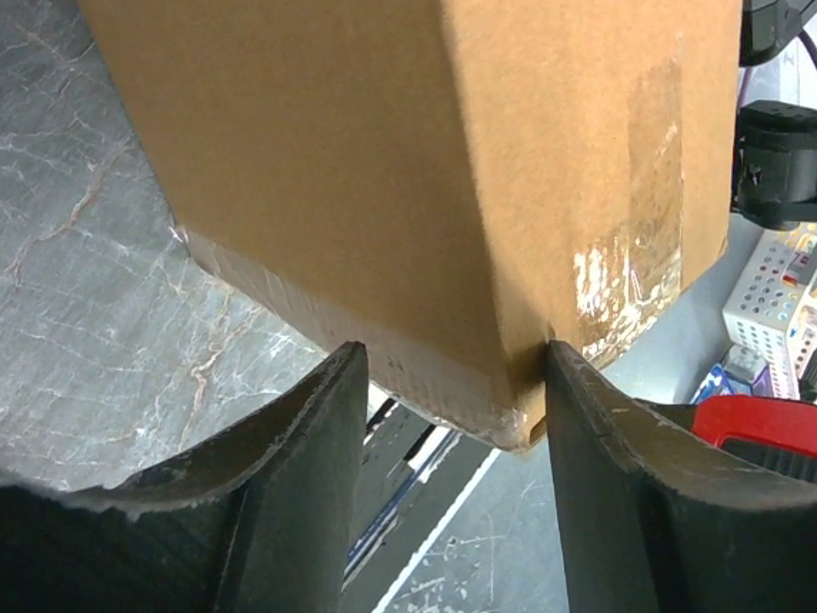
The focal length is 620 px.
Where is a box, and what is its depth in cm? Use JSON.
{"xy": [430, 102], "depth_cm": 10.9}
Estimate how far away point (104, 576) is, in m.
0.044
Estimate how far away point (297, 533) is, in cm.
8.2
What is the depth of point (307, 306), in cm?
19.0
